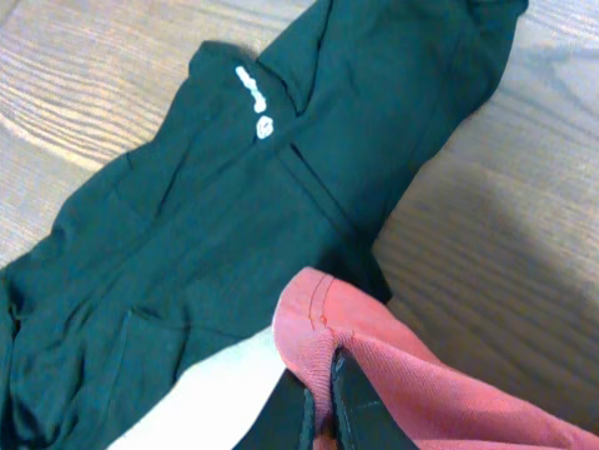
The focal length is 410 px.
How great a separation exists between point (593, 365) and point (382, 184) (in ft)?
0.670

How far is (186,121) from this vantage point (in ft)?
1.172

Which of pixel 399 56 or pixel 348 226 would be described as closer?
pixel 348 226

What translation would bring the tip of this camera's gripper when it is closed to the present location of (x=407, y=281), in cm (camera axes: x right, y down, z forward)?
(8.0, 1.1, 22.0)

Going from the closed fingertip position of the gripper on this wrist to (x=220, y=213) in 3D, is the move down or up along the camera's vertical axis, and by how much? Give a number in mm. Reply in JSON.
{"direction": "up", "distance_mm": 43}

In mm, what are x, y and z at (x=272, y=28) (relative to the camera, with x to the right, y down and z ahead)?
(-25, -189, 391)

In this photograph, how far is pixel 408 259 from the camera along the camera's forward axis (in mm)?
319

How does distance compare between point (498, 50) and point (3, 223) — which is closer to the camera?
point (498, 50)

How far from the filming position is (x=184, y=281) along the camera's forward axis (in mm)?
322

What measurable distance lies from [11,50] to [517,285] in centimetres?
53.3

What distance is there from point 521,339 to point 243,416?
0.217m

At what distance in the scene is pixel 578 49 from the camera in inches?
13.38

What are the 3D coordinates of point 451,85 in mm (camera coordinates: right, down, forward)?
(127, -116, 330)

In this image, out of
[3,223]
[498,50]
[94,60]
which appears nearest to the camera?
[498,50]

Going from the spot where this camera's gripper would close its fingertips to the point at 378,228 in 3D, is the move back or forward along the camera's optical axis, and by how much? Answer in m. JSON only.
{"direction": "forward", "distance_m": 0.228}

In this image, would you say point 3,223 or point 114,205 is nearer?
point 114,205

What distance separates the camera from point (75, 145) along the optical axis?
39.2cm

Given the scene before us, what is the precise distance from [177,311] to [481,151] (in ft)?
0.907

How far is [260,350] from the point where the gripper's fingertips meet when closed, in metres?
0.237

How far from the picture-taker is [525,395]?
0.923 feet

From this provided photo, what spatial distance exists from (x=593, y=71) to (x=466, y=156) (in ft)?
0.450

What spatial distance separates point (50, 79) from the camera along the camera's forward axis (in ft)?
1.368

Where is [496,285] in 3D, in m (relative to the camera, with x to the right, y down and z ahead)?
(0.152, 0.047, 0.303)

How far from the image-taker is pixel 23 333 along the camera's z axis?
1.113ft

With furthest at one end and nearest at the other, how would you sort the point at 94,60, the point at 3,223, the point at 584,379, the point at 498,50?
the point at 94,60, the point at 3,223, the point at 498,50, the point at 584,379

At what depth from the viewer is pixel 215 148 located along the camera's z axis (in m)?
0.349

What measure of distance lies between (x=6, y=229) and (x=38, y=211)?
0.032 metres
